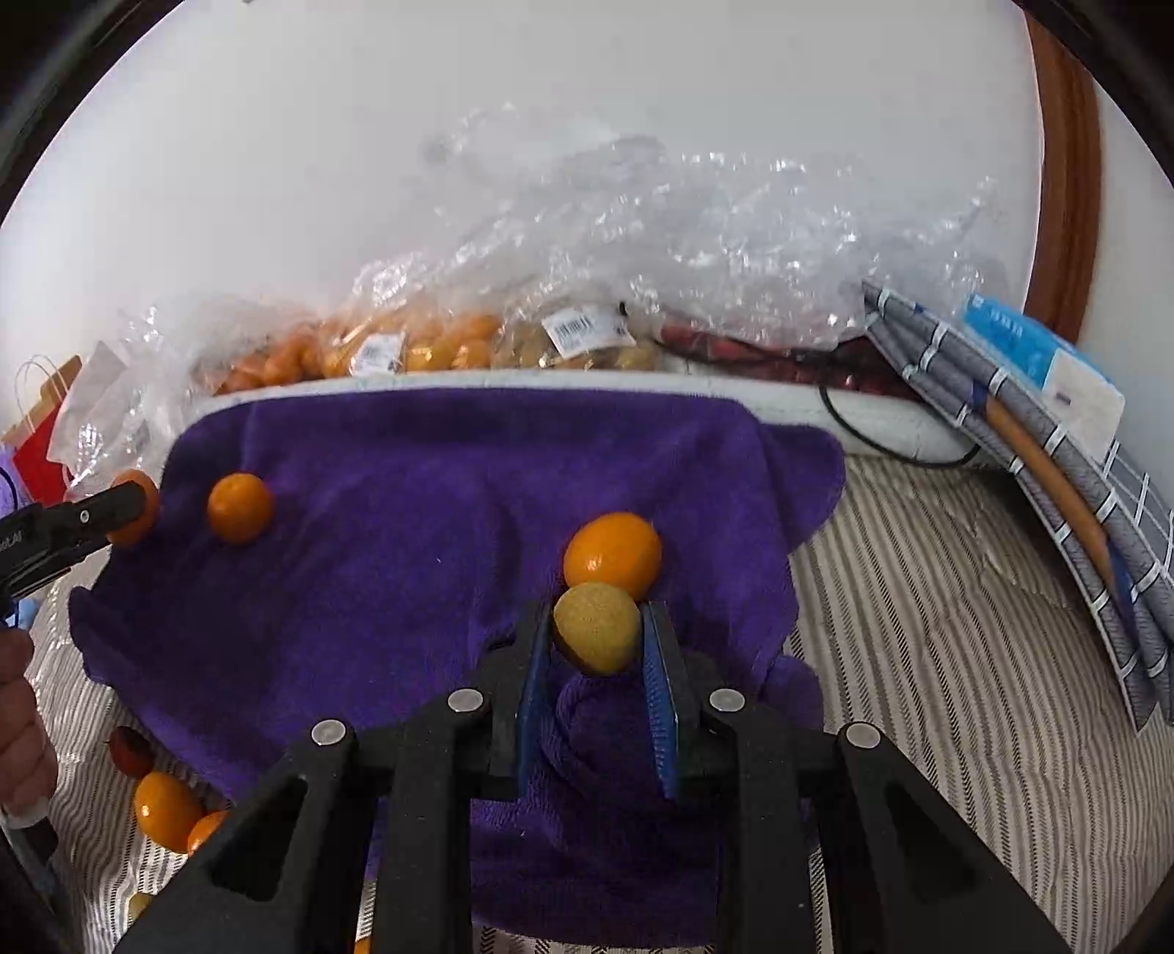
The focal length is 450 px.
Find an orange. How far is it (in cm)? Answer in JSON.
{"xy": [617, 548], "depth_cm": 14.8}
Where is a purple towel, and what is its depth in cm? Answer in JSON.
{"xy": [425, 511], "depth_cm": 20.2}
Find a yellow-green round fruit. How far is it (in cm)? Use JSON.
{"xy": [596, 617], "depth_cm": 10.9}
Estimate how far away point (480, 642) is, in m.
0.146
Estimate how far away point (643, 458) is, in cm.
19.9
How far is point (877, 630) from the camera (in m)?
0.148
